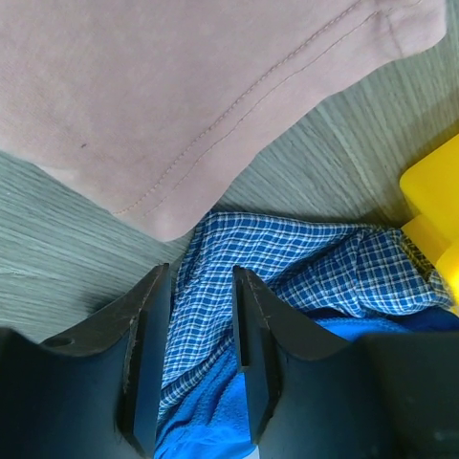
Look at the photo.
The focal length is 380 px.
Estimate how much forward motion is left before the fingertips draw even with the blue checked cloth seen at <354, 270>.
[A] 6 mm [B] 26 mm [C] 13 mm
[B]

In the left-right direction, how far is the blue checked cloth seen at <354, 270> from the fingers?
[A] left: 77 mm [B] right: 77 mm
[B]

